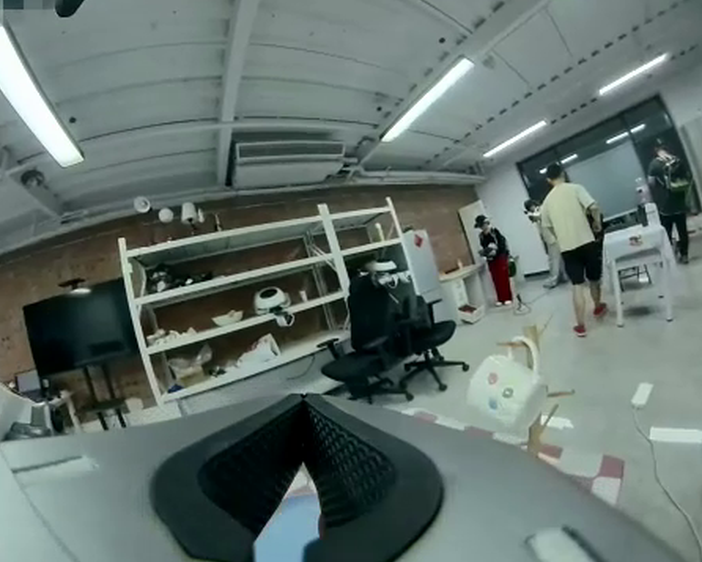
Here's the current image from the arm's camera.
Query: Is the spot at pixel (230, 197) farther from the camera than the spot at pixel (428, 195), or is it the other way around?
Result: The spot at pixel (428, 195)
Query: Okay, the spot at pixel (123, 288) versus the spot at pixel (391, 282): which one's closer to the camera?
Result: The spot at pixel (123, 288)
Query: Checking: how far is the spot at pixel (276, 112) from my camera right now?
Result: 1.89 metres
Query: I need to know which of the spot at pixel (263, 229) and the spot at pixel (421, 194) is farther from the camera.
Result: The spot at pixel (421, 194)
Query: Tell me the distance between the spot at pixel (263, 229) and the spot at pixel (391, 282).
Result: 1.52 metres
